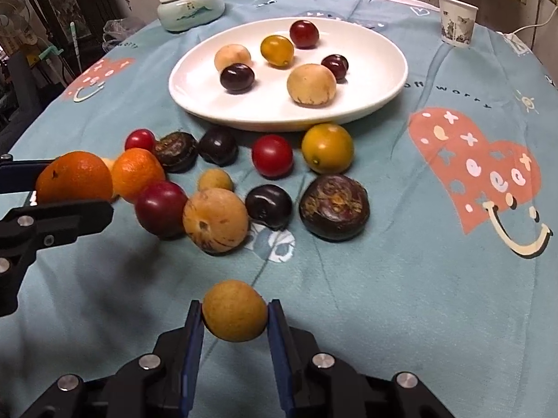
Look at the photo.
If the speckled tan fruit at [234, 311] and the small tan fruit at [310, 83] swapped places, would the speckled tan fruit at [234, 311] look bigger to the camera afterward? No
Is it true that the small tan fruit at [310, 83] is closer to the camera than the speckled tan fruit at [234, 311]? No
